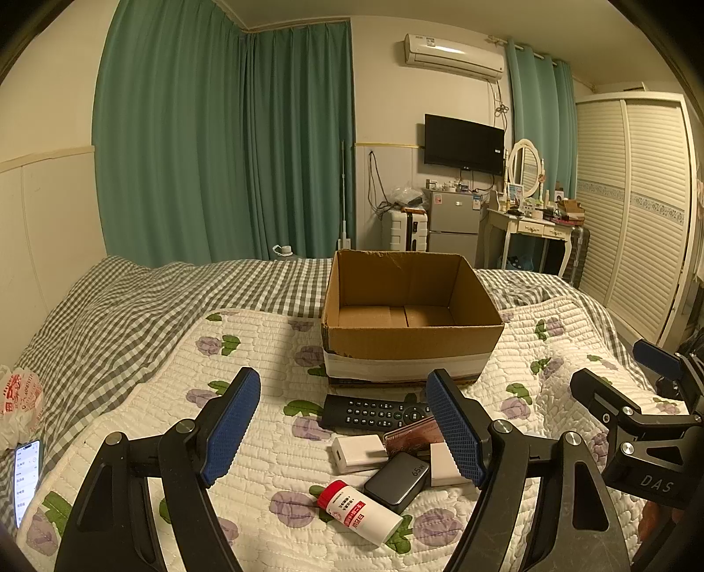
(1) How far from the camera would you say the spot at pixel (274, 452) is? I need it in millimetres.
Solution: Roughly 259 millimetres.
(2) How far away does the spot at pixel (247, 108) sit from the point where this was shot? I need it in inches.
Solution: Roughly 69.8 inches.
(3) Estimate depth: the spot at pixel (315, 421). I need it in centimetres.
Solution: Roughly 30.8 centimetres.
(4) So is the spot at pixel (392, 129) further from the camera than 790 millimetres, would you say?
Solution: Yes.
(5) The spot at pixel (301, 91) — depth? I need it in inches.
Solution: Roughly 70.0 inches.
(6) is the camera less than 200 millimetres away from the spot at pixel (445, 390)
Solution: Yes.
